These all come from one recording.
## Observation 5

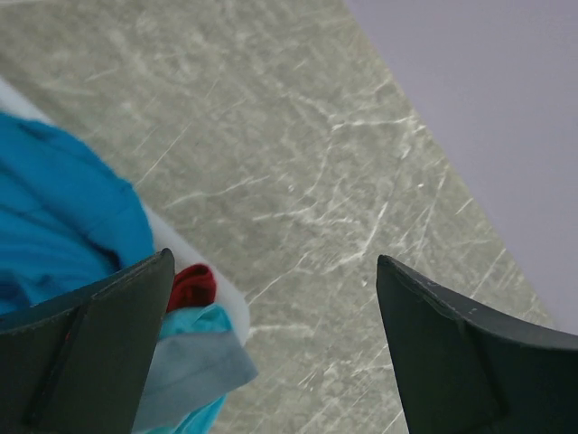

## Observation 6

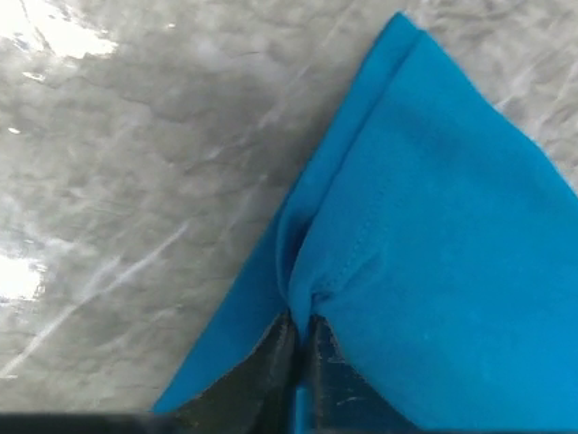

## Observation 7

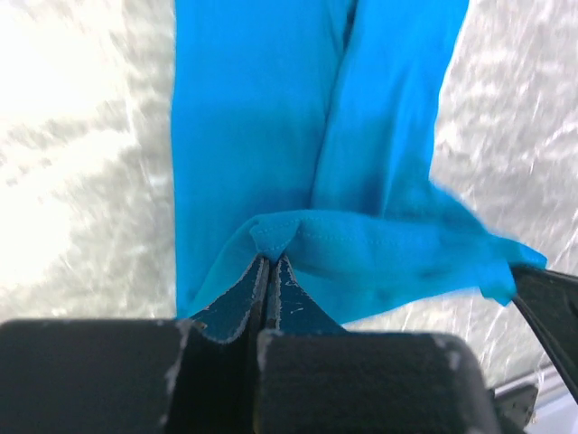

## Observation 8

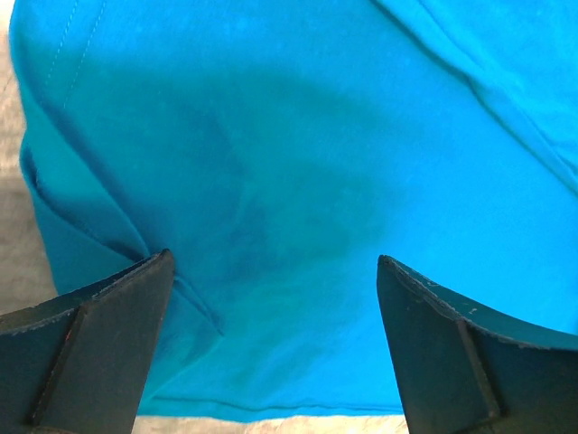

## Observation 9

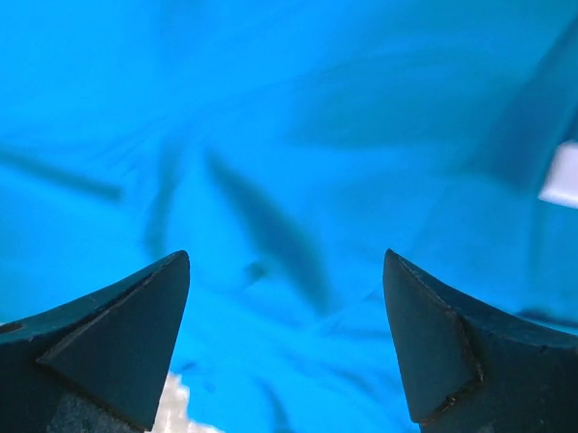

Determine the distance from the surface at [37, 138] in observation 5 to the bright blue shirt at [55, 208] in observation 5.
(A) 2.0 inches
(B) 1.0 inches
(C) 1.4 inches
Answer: A
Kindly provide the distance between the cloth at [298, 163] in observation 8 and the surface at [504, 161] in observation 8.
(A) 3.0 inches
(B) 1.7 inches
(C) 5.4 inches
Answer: C
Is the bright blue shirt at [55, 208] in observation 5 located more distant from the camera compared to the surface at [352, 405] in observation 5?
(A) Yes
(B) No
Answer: B
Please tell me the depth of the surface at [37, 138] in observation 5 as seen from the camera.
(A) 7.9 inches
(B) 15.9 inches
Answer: A
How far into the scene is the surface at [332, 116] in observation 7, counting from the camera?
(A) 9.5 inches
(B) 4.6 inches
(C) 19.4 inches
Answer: A
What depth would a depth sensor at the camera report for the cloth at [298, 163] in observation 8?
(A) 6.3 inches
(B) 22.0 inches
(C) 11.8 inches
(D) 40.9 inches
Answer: A
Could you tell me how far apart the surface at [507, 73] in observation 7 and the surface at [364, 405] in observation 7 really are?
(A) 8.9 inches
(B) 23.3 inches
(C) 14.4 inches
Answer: C
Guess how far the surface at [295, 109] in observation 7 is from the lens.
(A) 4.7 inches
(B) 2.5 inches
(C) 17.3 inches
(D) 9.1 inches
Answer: D
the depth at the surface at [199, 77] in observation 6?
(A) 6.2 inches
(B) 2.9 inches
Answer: A
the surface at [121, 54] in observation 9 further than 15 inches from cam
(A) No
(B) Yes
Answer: A
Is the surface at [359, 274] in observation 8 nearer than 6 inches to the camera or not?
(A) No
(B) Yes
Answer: A
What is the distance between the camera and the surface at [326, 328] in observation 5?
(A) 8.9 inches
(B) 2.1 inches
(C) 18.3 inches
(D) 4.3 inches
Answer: C
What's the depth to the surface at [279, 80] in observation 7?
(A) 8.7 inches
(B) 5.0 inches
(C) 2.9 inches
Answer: A
